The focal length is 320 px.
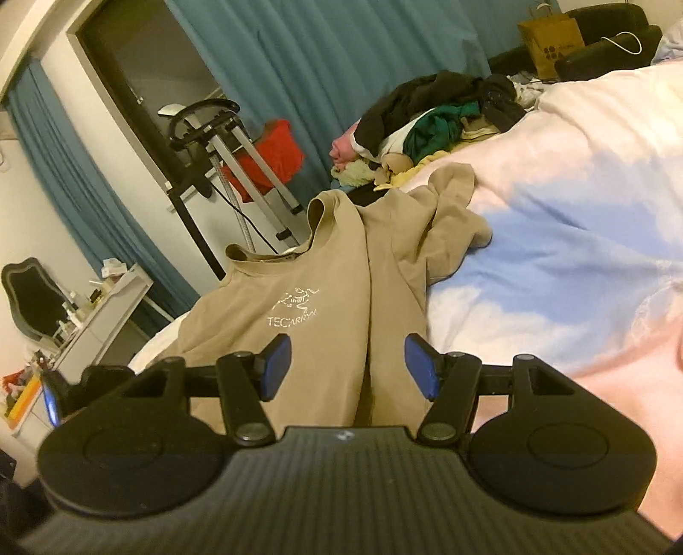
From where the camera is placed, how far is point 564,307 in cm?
18.1

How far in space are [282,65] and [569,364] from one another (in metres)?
1.460

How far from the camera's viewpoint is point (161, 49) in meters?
1.212

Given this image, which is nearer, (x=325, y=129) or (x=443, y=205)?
(x=443, y=205)

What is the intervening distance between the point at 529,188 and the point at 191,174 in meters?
1.582

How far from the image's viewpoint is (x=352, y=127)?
1175 millimetres

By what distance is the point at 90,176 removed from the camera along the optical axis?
4.282ft

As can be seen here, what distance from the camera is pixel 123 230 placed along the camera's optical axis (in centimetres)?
147.6

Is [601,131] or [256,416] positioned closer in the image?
[256,416]

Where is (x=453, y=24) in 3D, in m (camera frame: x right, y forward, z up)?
(0.470, 1.044, 1.073)

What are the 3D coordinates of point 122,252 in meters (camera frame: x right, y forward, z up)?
(-1.309, 1.519, 0.081)

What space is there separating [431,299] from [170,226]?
5.720ft

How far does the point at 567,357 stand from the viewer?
0.155 meters

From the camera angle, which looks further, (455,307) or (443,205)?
(443,205)

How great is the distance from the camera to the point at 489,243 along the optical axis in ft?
0.913

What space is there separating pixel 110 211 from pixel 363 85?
4.933ft

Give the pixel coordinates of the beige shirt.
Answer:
[298,299]

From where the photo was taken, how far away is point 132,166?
1.413 m
